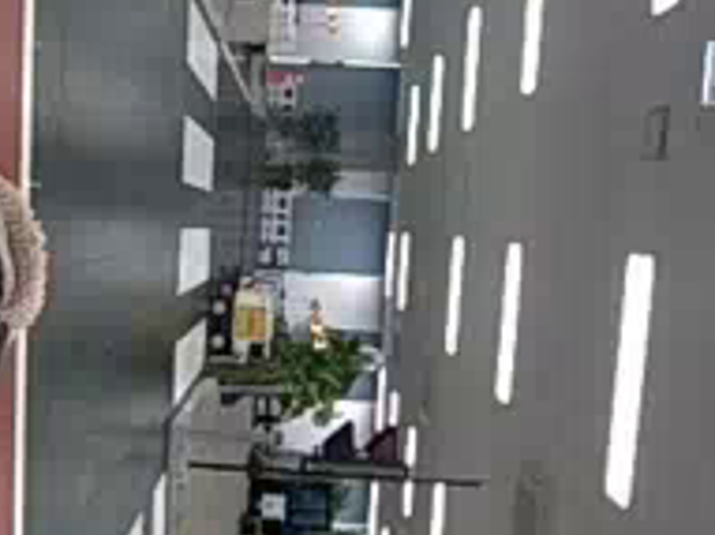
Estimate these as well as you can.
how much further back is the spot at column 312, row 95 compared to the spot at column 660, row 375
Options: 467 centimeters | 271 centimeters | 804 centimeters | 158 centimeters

804 centimeters

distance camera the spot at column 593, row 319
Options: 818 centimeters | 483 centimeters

483 centimeters

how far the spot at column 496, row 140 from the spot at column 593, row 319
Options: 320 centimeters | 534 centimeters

320 centimeters

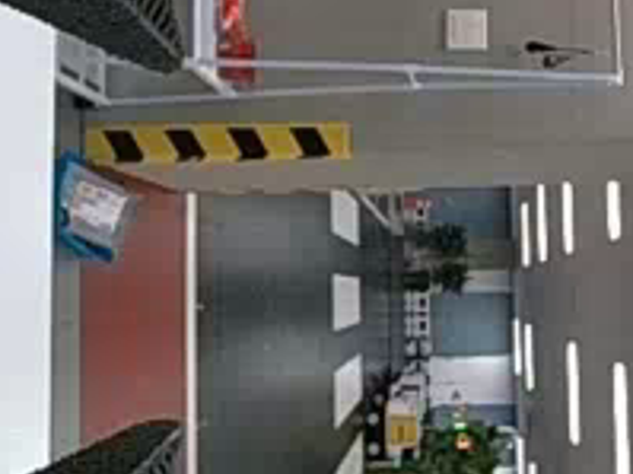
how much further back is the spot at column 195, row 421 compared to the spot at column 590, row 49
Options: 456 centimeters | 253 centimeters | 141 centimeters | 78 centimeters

141 centimeters

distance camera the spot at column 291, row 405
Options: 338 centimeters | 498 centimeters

498 centimeters

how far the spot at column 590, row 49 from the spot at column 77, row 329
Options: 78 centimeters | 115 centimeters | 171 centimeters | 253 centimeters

171 centimeters

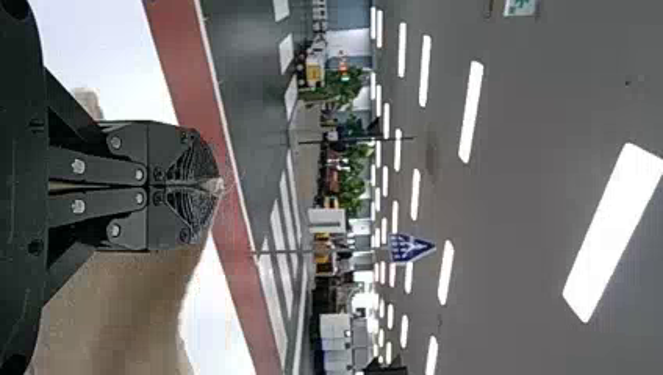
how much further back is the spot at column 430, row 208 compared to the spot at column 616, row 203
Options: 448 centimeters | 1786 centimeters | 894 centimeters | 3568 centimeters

448 centimeters

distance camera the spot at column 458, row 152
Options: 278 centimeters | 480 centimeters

480 centimeters

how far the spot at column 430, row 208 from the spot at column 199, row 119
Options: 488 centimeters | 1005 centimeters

488 centimeters

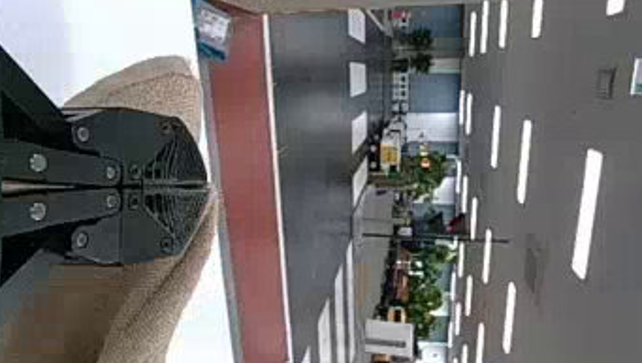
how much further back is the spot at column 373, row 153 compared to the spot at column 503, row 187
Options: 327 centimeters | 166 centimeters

166 centimeters

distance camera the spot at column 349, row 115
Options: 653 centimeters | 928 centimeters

653 centimeters

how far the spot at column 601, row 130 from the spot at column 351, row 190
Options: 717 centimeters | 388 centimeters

388 centimeters

